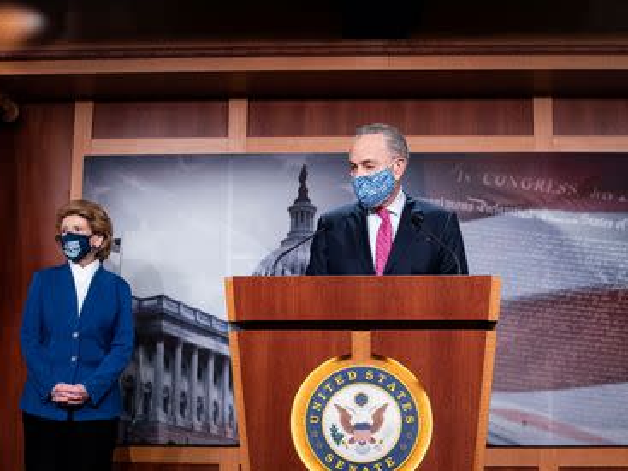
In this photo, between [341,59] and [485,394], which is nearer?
[485,394]

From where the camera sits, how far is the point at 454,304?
6.54 ft

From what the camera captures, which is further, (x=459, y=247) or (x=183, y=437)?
(x=183, y=437)

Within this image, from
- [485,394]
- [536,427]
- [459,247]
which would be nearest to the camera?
[485,394]

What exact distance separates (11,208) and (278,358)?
316cm

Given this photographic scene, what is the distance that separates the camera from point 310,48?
4380 millimetres

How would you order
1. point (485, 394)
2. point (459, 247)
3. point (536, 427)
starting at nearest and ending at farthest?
1. point (485, 394)
2. point (459, 247)
3. point (536, 427)

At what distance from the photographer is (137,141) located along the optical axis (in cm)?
473

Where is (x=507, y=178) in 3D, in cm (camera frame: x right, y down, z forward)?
(105, -31, 444)

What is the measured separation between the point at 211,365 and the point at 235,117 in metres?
1.38

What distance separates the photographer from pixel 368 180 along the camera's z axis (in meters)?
2.32

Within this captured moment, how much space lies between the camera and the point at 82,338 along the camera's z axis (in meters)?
3.70

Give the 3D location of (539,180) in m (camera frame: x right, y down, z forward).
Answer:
(1.23, -0.30, 4.41)

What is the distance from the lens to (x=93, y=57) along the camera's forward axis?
4.52 m

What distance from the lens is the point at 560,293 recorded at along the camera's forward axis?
4257 mm

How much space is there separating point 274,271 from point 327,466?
2.45 meters

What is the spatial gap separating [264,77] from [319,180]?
2.01ft

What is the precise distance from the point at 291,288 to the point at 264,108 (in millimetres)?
2798

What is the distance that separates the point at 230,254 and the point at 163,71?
1016mm

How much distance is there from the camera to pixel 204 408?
4364mm

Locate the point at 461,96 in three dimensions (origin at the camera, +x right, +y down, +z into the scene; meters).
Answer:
(0.82, -0.77, 4.58)

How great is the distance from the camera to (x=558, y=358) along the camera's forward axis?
4.20 metres

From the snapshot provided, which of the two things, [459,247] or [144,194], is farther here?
[144,194]
